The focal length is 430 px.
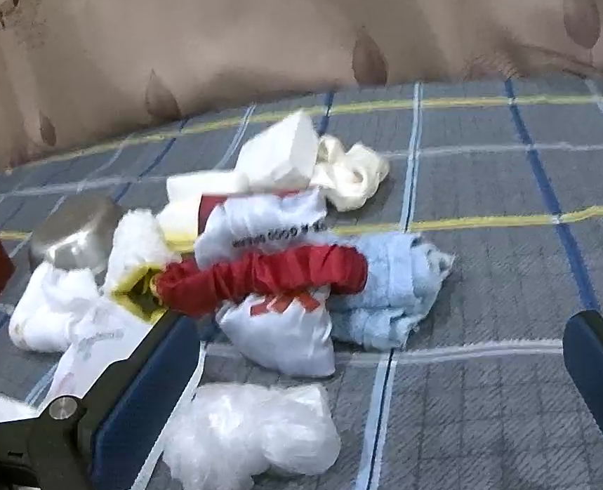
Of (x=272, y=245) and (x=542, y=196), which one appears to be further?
(x=542, y=196)

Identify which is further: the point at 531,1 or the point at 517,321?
the point at 531,1

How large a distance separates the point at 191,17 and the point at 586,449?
1.878 ft

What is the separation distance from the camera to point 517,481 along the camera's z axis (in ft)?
0.43

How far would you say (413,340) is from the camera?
20.6 centimetres

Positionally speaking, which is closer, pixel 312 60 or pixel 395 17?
pixel 395 17

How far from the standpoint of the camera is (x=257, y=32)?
1.594 feet

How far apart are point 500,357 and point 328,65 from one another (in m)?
0.42

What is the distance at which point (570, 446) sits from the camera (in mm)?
133

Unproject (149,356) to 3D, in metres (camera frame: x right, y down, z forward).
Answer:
(-0.034, 0.025, 0.091)

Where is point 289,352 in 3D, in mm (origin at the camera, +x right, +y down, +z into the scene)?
(-7, 50, 200)

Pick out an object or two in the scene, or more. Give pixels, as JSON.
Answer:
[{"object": "crumpled clear plastic bag", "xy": [250, 434]}]

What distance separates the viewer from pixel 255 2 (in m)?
0.47

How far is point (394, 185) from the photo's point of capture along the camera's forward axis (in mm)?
337

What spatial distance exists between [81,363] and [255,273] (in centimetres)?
11.4

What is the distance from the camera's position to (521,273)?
22.1 centimetres

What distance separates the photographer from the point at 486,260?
23.9 cm

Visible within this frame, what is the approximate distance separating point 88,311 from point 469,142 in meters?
0.34
